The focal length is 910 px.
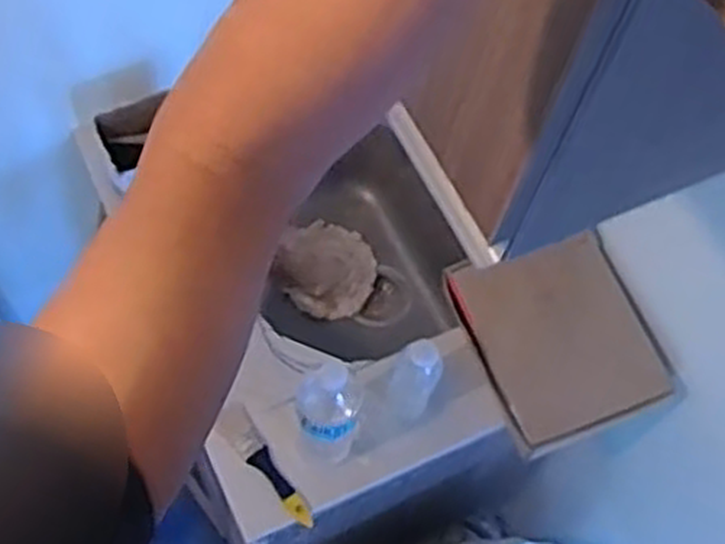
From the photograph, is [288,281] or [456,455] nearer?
[456,455]

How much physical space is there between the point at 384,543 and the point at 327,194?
0.85 m

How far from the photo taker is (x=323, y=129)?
12.75 inches

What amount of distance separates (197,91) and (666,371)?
3.246 ft

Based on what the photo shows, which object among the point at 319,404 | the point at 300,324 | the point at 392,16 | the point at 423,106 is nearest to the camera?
the point at 392,16

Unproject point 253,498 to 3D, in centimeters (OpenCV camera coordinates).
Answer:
(-14.0, 29.2, 117.3)

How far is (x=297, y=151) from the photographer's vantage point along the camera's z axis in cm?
32.5

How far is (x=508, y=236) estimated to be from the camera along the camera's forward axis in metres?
0.64

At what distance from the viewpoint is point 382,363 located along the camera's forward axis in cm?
125.3

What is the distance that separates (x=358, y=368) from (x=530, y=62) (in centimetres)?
80.0

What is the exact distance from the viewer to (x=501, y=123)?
55.4cm

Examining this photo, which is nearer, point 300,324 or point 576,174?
point 576,174

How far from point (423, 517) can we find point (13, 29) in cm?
135.5

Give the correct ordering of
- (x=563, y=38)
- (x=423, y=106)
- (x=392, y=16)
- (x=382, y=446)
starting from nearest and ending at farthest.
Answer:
(x=392, y=16) < (x=563, y=38) < (x=423, y=106) < (x=382, y=446)

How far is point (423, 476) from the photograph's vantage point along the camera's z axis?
1.30 metres

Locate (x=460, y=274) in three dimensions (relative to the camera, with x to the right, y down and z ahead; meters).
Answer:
(0.134, 0.003, 1.254)

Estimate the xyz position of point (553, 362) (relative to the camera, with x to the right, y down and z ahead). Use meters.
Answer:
(0.261, 0.124, 1.258)

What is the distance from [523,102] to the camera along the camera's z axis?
522 mm

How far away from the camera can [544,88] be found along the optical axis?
0.50m

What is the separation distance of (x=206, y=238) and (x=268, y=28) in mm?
77

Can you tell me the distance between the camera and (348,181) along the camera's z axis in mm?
1586

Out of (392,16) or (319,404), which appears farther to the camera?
(319,404)

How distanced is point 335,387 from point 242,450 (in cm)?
24.1
